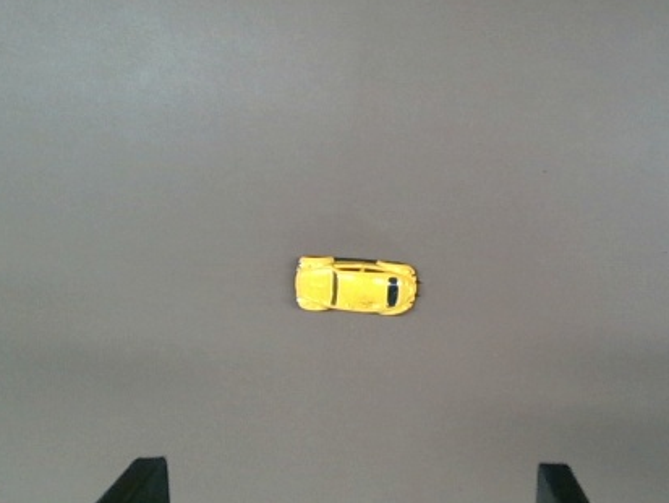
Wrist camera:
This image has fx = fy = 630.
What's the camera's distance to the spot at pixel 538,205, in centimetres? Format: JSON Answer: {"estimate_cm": 53.8}
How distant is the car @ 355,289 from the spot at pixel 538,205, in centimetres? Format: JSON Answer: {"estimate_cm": 17.7}
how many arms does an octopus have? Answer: An octopus has eight arms.
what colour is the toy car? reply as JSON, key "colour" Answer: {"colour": "yellow"}
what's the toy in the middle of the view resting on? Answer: It's resting on a plain grey surface.
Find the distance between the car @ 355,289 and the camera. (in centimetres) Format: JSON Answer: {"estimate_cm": 53.4}
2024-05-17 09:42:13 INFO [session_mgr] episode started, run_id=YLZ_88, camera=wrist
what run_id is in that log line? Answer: The run_id is YLZ_88.
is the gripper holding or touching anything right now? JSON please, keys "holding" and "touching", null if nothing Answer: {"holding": null, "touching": null}
